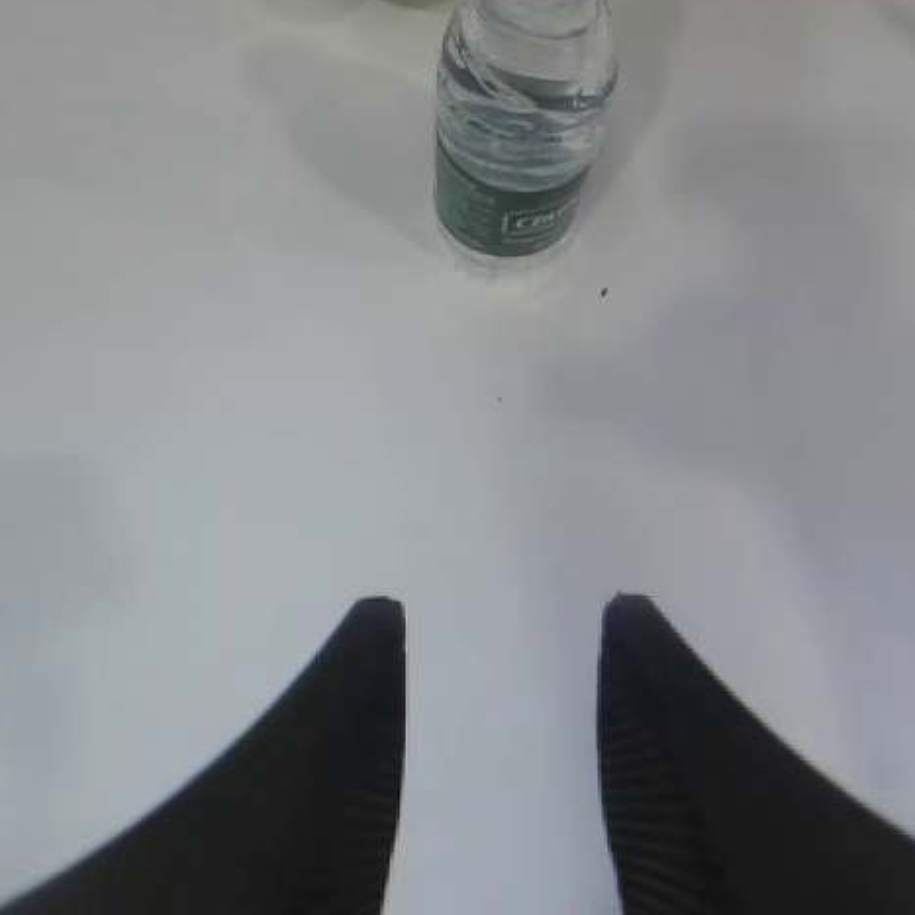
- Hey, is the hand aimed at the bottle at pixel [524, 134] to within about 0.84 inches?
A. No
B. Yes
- A.
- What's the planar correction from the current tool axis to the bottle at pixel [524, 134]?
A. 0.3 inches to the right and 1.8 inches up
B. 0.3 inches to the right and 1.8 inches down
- A.
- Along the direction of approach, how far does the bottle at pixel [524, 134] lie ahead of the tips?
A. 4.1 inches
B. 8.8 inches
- B.
